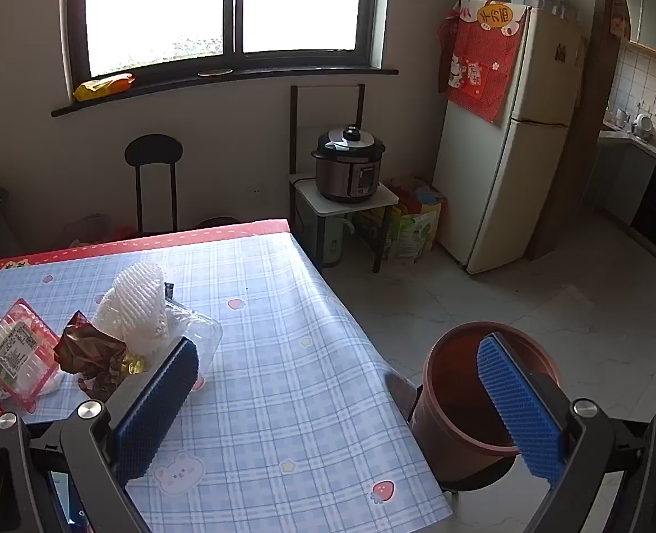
Question: Find the distance between the surface at (332, 226) and the surface at (521, 275).
Answer: 45 in.

Question: What depth would a depth sensor at the camera report for the brown bin?
Answer: 26 in.

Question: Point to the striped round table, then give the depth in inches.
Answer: I don't see the striped round table anywhere in the frame.

